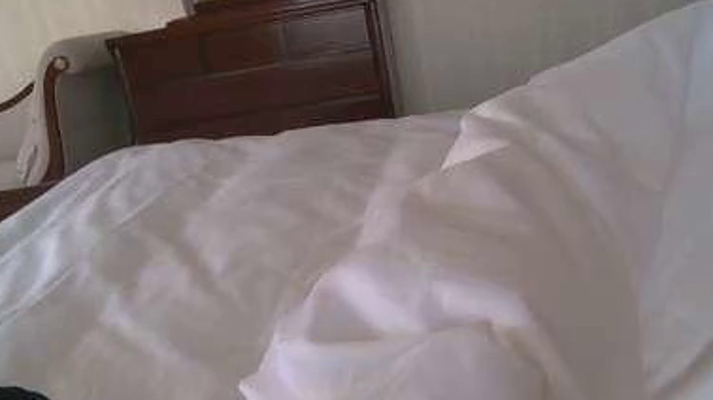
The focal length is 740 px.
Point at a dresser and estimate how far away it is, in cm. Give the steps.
Position in the image: (251, 65)
Edges: (123, 84), (383, 46)
Apparent size = √((383 - 123)² + (84 - 46)²) = 263 px
Actual size ≈ 114.2 cm
Distance = focal length × actual size / apparent size = 740 × 114.2 / 263 = 321.3 cm
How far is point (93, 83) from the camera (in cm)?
317.0
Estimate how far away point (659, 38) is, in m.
0.56
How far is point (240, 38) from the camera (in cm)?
308.6
